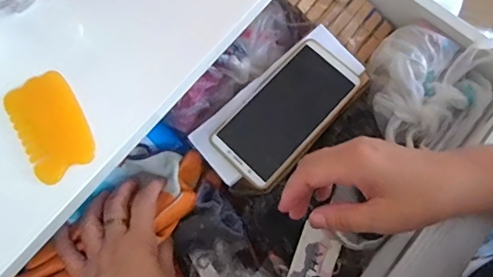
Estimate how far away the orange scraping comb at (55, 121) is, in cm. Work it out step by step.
Edge pixels: (28, 79), (70, 169)
True size ≈ 8.3 cm
Size in the image = √((70 - 28)² + (169 - 79)²) = 99 px
Focal length ≈ 470 px
Distance = focal length × true size / size in the image = 470 × 8.3 / 99 = 39.4 cm
